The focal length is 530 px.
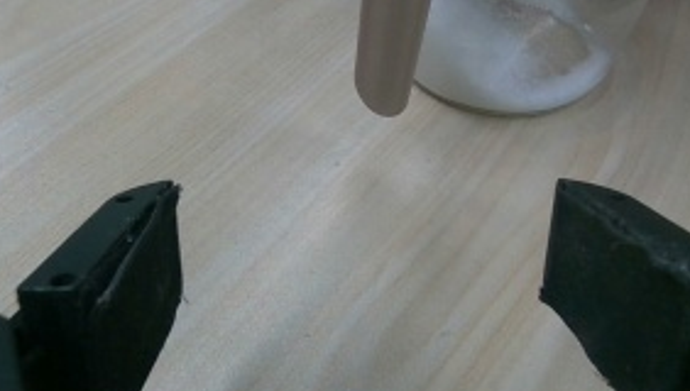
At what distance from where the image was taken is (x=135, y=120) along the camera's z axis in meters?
0.173

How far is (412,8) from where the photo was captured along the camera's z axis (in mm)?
118

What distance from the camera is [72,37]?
195mm

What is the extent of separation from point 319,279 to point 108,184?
0.072m

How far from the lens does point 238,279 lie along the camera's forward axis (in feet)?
0.469

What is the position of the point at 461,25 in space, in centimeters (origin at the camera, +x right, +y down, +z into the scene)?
(4.4, -6.5, 20.2)

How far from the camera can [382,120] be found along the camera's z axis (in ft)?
0.576

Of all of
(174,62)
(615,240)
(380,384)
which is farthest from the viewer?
(174,62)

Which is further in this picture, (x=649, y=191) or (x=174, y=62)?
(x=174, y=62)

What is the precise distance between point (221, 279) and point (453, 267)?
0.063m

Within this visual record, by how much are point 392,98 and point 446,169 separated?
35 millimetres

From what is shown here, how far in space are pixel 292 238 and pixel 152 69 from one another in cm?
8.7

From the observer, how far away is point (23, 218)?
151 mm

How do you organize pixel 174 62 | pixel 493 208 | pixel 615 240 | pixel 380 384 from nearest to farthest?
pixel 615 240
pixel 380 384
pixel 493 208
pixel 174 62

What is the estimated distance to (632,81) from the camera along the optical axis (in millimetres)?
188

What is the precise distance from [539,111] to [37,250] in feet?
0.526

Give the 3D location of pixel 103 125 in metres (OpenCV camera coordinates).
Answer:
(-0.080, -0.023, 0.171)

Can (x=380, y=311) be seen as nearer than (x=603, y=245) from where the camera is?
No

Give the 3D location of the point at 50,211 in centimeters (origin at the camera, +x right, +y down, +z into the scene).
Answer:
(-8.7, 0.5, 15.2)

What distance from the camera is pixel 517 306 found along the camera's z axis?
0.462 ft

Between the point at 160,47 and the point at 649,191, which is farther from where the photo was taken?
the point at 160,47

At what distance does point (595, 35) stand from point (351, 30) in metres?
0.091

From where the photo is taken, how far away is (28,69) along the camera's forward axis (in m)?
0.185
